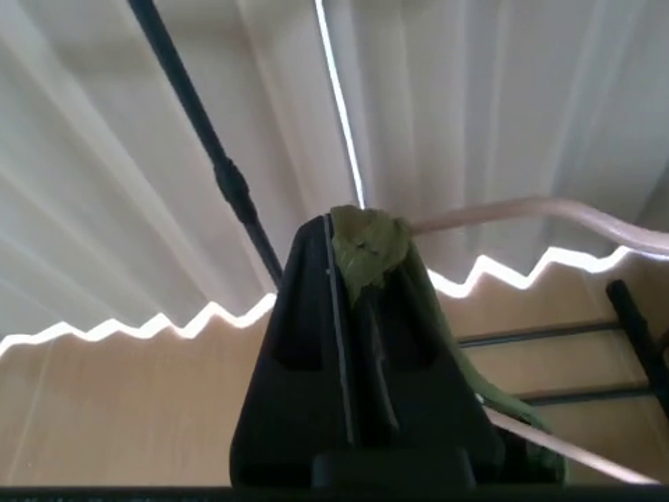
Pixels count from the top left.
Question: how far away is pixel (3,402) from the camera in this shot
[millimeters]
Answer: ~1398 mm

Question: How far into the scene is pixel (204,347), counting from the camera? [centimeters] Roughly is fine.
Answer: ~137 cm

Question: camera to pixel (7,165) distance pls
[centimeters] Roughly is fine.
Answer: ~84 cm

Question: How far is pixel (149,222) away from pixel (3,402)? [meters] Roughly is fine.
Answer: ~0.93 m

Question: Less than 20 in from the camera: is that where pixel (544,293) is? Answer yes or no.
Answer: no

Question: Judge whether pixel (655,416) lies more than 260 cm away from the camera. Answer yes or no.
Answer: no

